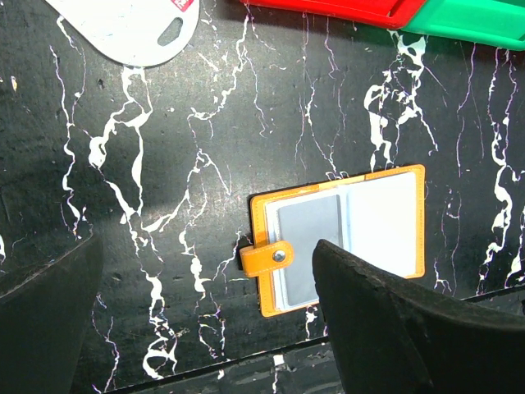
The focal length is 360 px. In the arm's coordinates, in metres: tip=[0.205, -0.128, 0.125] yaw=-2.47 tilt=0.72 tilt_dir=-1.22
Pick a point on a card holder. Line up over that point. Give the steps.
Card holder: pixel (361, 211)
Where the gripper would land: (165, 195)
Error right in the picture ≈ 0.162 m
Error up in the picture ≈ -0.019 m
Picture right, in the arm's axes = (cos(yaw), sin(yaw)) = (cos(-2.47), sin(-2.47)) = (-0.783, -0.622)
Picture up, in the arm's axes = (-sin(yaw), cos(yaw)) = (0.622, -0.783)
Move = error right × picture right + error up × picture up = 0.162 × (-0.783, -0.622) + (-0.019) × (0.622, -0.783) = (-0.139, -0.086) m
Target = tip + move = (0.205, -0.128) + (-0.139, -0.086) = (0.066, -0.214) m
Distance to move = √((-0.139)² + (-0.086)²) = 0.163 m
Lined up before moving (within 0.02 m)? 0.163 ≥ 0.02, so no
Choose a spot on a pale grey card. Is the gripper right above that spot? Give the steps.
Pale grey card: pixel (310, 219)
Where the gripper would land: (165, 195)
Error right in the picture ≈ 0.114 m
Error up in the picture ≈ -0.023 m
Picture right, in the arm's axes = (cos(yaw), sin(yaw)) = (cos(-2.47), sin(-2.47)) = (-0.783, -0.622)
Picture up, in the arm's axes = (-sin(yaw), cos(yaw)) = (0.622, -0.783)
Move = error right × picture right + error up × picture up = 0.114 × (-0.783, -0.622) + (-0.023) × (0.622, -0.783) = (-0.104, -0.053) m
Target = tip + move = (0.205, -0.128) + (-0.104, -0.053) = (0.101, -0.181) m
Distance to move = √((-0.104)² + (-0.053)²) = 0.117 m
Lined up (within 0.02 m)? 0.117 ≥ 0.02, so no
